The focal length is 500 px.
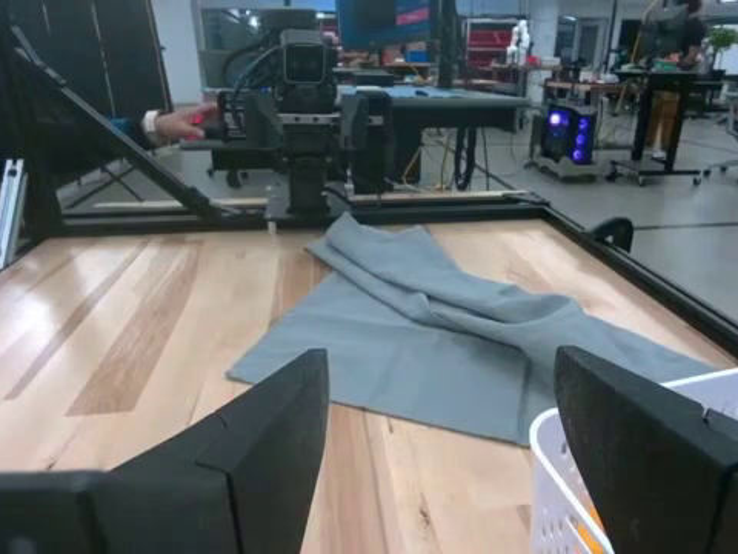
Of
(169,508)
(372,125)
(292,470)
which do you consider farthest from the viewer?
(372,125)

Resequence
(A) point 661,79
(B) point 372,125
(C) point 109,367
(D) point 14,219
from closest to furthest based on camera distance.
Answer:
(C) point 109,367 → (B) point 372,125 → (D) point 14,219 → (A) point 661,79

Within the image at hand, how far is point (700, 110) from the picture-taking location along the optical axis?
15.889ft

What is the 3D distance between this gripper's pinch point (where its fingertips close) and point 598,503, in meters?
0.040

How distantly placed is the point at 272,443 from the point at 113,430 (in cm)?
32.9

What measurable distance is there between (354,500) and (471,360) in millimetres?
164

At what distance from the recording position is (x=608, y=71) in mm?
4805

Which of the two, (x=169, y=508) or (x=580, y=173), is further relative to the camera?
(x=580, y=173)

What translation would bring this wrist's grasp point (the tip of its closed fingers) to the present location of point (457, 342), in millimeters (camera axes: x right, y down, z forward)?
(61, 38, 324)

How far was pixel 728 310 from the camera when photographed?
7.687ft

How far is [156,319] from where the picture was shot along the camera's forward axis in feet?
1.612

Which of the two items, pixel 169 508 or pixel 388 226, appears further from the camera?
pixel 388 226

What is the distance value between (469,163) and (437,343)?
1219 mm

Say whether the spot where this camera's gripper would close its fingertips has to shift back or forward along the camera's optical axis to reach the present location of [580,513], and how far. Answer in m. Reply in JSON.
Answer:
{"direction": "forward", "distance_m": 0.065}

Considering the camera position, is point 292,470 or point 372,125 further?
point 372,125

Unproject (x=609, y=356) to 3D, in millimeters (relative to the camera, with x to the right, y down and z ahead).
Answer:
(175, 58, 351)

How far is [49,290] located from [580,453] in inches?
23.88

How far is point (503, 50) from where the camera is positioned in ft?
17.003

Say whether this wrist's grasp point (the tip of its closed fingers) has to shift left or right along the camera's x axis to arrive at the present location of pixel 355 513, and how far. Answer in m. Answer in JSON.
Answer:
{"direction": "left", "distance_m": 0.023}

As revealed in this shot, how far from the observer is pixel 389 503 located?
284mm

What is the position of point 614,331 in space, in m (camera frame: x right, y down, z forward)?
(0.227, 0.051, 0.448)

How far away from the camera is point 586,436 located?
0.088m

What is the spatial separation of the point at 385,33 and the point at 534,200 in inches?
23.02

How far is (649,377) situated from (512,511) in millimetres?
170

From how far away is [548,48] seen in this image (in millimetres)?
4966

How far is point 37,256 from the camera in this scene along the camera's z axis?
65.1 centimetres

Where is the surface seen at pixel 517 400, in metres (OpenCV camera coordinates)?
(0.109, 0.091, 0.360)
